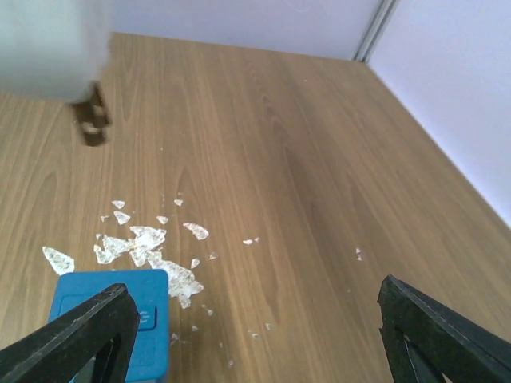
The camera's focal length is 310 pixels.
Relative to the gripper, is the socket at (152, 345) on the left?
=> yes
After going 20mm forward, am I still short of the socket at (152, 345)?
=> yes
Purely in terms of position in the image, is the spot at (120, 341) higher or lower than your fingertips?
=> lower
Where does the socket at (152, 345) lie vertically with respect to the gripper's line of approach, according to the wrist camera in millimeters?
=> 68mm down
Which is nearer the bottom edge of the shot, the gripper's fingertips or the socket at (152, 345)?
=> the socket at (152, 345)
